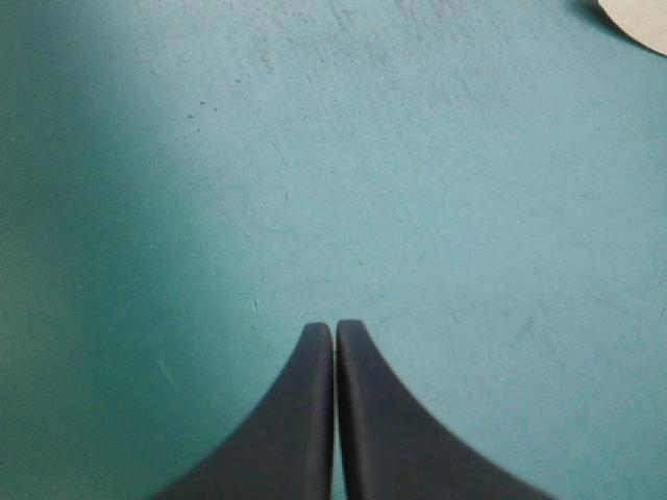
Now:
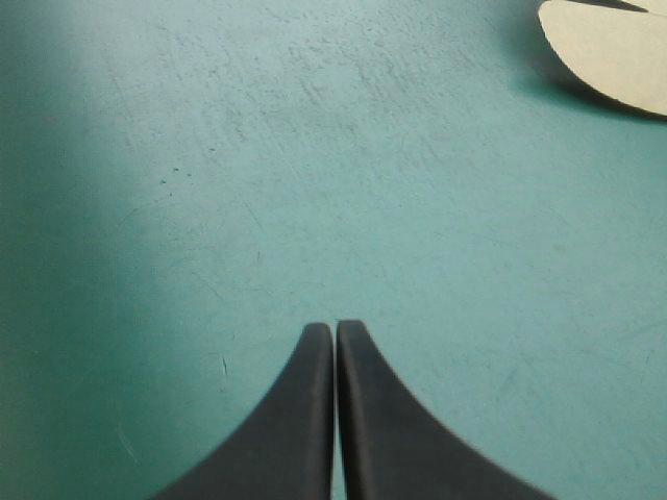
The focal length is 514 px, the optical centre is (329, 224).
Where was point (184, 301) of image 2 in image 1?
[216, 241]
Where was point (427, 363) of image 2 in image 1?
[447, 308]
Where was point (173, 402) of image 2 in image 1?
[209, 337]
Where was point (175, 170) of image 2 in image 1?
[201, 104]
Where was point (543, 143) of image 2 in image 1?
[584, 79]
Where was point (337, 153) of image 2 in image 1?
[366, 88]
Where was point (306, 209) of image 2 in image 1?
[334, 150]
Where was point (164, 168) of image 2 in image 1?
[190, 101]
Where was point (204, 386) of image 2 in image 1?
[237, 324]
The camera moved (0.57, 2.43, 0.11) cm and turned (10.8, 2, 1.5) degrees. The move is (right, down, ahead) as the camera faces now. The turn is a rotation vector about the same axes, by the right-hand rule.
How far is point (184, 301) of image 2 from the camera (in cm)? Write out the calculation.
Same point in image 1: (216, 241)
Lens distortion: small
Without the rotation = (216, 241) rotated by (-10.8, -2, -1.5) degrees = (196, 344)
Disparity in y = 344 - 301 = 43 px
Pixels from centre = 344 - 224 = 120 px
Depth = (focal length · move down - pixels from centre · move ahead) / disparity = (514 · 2.43 - 120 · 0.11) / 43 = (1249.02 - 13.2) / 43 = 1235.82 / 43 = 28.7 cm
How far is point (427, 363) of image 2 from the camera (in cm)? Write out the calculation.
Same point in image 1: (447, 308)
Lens distortion: small
Without the rotation = (447, 308) rotated by (-10.8, -2, -1.5) degrees = (437, 408)
Disparity in y = 408 - 363 = 45 px
Pixels from centre = 408 - 224 = 184 px
Depth = (focal length · move down - pixels from centre · move ahead) / disparity = (514 · 2.43 - 184 · 0.11) / 45 = (1249.02 - 20.24) / 45 = 1228.78 / 45 = 27.3 cm
